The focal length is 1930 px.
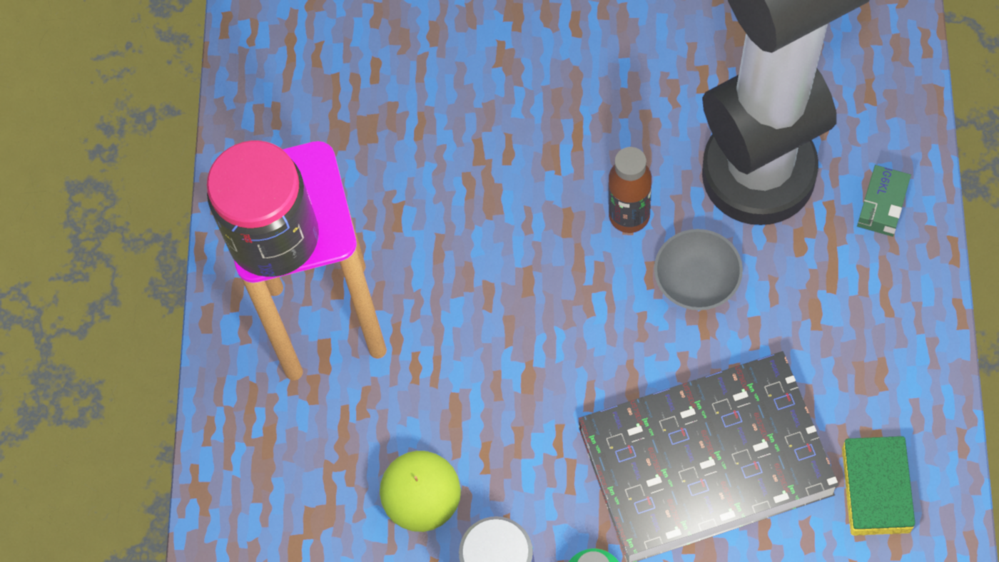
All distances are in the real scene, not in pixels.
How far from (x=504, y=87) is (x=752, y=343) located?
38.3cm

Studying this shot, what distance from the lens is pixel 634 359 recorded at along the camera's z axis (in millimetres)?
1912

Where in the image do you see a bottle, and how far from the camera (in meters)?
[629, 191], 1.880 meters

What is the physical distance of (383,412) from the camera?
6.249ft

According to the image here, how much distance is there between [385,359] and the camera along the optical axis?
192.6cm

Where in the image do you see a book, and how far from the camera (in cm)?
[706,457], 183.4 cm

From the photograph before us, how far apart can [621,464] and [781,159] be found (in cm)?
33.6

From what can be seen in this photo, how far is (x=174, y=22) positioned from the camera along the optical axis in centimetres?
295.1

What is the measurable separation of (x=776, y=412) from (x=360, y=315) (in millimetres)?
407

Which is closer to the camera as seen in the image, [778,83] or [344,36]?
[778,83]

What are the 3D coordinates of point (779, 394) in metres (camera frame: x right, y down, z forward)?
(0.269, 0.109, 1.855)

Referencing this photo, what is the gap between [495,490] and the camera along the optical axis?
1868mm

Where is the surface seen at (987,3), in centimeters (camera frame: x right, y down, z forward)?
(73.0, -41.5, 288.8)

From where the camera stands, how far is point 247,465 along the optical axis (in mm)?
1891

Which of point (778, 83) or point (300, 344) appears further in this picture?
point (300, 344)

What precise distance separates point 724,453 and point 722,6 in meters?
0.511

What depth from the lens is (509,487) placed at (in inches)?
73.55

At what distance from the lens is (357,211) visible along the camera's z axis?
199.1 cm

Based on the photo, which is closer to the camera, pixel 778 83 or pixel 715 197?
pixel 778 83
